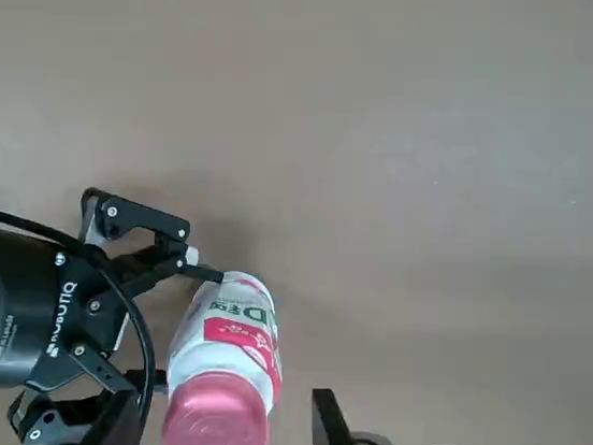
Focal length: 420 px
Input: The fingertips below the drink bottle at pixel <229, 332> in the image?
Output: Yes.
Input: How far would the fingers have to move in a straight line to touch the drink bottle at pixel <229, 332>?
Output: Distance from the claw tips to the drink bottle at pixel <229, 332> is estimated at 0.039 m.
